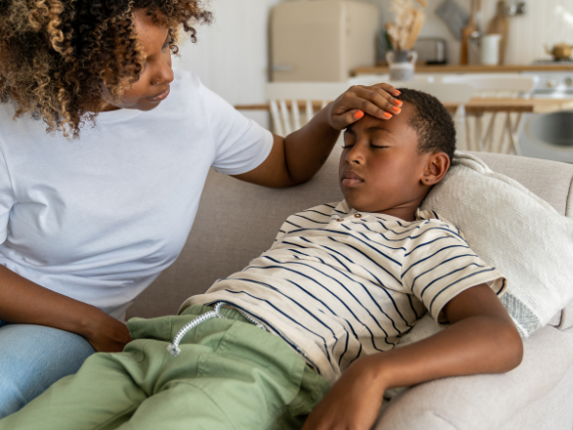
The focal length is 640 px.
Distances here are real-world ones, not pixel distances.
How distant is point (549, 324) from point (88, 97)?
32.0 inches

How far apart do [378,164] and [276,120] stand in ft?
6.06

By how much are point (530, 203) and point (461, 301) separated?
0.81ft

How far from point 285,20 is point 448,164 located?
3.56 m

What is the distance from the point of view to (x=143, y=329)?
986mm

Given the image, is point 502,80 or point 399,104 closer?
point 399,104

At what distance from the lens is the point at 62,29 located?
93cm

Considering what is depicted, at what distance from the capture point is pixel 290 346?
0.90 metres

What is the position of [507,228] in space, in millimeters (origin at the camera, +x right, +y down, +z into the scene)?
(341, 20, 1009)

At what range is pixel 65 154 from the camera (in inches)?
41.5

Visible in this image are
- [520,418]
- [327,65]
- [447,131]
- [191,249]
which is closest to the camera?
[520,418]

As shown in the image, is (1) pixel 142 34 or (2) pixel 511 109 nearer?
(1) pixel 142 34

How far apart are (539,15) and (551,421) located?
4099 mm

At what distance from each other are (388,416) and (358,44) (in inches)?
161

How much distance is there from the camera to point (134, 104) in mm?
1031

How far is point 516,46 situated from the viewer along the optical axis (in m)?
4.68

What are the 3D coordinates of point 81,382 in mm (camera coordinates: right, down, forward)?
(-276, 225, 853)

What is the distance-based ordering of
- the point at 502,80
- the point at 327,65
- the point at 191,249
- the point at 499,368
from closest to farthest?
the point at 499,368 → the point at 191,249 → the point at 502,80 → the point at 327,65

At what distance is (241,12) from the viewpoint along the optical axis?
4245 mm

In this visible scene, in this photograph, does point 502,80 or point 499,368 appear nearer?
point 499,368

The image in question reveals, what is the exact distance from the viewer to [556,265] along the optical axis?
3.15 feet

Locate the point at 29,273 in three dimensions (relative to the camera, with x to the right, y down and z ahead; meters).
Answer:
(-0.46, 0.10, 1.13)

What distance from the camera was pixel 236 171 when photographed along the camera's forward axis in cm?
133
